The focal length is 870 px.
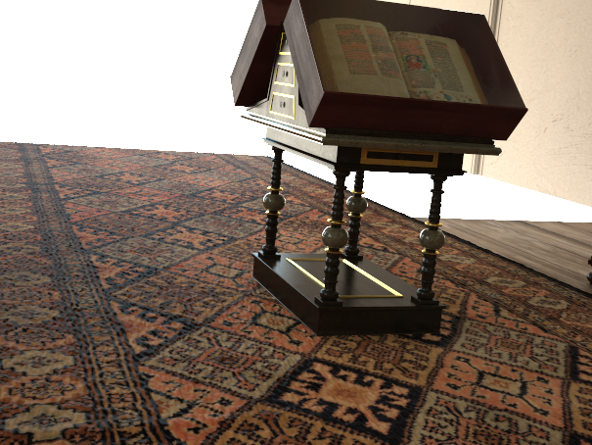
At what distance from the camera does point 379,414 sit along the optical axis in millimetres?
3963

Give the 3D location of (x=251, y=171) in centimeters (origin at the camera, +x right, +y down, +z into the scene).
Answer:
(-61, -72, 1214)

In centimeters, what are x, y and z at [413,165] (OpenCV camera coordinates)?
(68, -33, 499)

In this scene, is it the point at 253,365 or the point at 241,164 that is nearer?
the point at 253,365

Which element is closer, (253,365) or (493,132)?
(253,365)

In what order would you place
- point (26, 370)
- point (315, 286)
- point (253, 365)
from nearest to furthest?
point (26, 370) → point (253, 365) → point (315, 286)

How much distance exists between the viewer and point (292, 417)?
12.6 feet

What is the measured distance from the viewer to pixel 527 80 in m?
13.3

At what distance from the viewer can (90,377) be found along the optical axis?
411cm

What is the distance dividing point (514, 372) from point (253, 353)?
1.40 metres

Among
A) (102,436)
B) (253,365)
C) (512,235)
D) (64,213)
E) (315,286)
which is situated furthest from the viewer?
(512,235)

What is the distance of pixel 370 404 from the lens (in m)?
4.08

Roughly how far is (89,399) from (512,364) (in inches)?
91.1

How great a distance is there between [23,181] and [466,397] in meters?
6.55

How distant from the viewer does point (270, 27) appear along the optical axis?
5.42 m

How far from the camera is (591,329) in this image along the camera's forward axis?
5653 millimetres

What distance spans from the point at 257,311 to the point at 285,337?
509 millimetres

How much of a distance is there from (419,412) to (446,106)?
1666mm

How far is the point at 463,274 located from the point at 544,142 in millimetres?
6660

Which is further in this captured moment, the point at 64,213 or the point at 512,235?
the point at 512,235

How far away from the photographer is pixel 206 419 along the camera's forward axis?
374cm

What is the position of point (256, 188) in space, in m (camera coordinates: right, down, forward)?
(-0.47, -0.41, 10.54)

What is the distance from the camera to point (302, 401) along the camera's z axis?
4.04 metres
